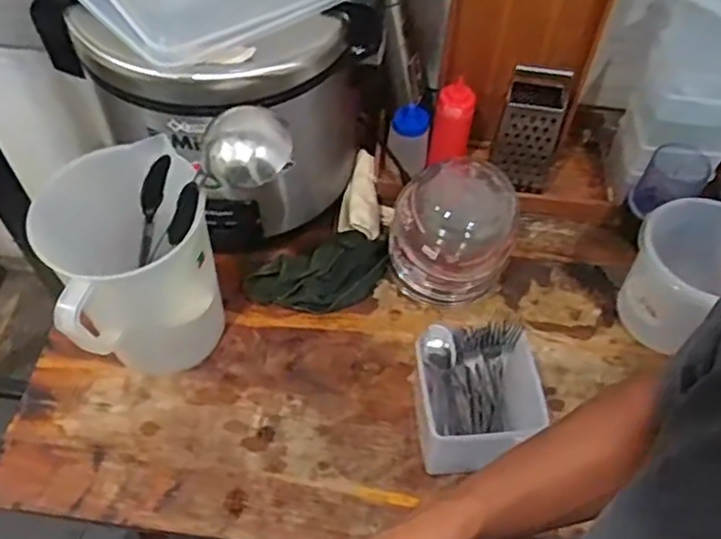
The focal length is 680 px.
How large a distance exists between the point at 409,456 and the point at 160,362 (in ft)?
1.175

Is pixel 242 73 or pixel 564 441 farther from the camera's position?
pixel 242 73

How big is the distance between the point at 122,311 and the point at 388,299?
386 millimetres

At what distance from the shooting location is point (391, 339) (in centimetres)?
98.0

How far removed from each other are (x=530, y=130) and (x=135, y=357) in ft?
2.147

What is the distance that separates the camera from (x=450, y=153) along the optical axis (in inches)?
46.00

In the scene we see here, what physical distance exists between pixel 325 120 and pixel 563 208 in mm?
405

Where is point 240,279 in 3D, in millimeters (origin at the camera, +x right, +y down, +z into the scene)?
(-180, 16, 1015)

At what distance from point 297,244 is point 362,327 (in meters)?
0.175

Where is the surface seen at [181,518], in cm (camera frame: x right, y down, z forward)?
(-22.0, 30.7, 82.9)

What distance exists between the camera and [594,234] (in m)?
1.085

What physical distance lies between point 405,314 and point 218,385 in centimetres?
28.9

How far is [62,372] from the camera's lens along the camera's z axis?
0.937 metres

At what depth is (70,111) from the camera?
135.3 centimetres

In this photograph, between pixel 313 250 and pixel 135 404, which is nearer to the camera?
pixel 135 404

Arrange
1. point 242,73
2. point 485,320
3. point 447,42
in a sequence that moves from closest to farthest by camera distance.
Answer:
point 242,73 → point 485,320 → point 447,42

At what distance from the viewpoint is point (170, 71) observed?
779 mm

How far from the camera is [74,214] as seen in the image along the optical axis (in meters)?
0.854

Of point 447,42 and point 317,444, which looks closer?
point 317,444

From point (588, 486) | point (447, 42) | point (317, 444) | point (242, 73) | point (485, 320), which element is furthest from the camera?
point (447, 42)

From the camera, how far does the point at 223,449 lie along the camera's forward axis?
0.886 m

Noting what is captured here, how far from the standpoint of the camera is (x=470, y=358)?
0.821 metres

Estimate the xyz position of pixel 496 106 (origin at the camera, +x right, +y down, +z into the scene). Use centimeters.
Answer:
(22.4, -26.8, 110.9)
